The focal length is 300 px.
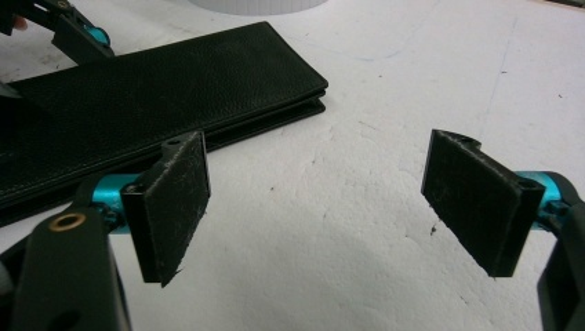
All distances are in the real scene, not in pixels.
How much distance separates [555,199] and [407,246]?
0.066 m

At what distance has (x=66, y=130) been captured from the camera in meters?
0.148

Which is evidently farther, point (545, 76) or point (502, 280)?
point (545, 76)

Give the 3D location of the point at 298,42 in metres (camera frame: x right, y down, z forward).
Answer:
(0.005, -0.100, 0.243)

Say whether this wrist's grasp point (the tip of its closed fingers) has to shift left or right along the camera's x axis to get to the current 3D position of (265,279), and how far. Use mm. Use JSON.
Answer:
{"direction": "left", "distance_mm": 20}

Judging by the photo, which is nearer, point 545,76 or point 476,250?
point 476,250

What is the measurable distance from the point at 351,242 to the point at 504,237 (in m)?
0.068

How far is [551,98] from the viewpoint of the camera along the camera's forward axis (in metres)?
0.199

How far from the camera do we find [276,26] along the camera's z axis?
0.259m

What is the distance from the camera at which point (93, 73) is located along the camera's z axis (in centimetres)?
17.7

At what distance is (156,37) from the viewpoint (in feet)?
0.801

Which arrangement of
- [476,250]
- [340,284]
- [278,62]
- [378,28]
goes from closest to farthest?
[476,250]
[340,284]
[278,62]
[378,28]

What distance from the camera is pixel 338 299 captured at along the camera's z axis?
117mm

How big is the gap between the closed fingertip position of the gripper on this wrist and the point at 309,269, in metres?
0.039

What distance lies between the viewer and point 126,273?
0.123 metres

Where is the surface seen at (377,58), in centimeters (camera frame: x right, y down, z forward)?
(6.5, -8.1, 22.8)

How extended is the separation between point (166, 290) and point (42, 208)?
7.6 centimetres

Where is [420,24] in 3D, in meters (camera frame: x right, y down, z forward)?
(0.114, -0.126, 0.266)

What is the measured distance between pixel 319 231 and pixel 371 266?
27mm

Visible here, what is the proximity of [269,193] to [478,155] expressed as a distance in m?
0.093

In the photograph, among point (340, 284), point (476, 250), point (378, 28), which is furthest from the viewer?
point (378, 28)

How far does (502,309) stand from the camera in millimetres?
115

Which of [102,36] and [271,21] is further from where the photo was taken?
[271,21]

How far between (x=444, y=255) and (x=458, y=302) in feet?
0.063

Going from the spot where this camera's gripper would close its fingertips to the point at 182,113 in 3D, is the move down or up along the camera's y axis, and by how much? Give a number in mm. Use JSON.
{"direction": "up", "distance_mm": 34}

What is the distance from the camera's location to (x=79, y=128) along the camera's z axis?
14.9cm

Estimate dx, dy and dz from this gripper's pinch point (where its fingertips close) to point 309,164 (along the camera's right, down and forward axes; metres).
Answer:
(0.001, -0.007, 0.049)
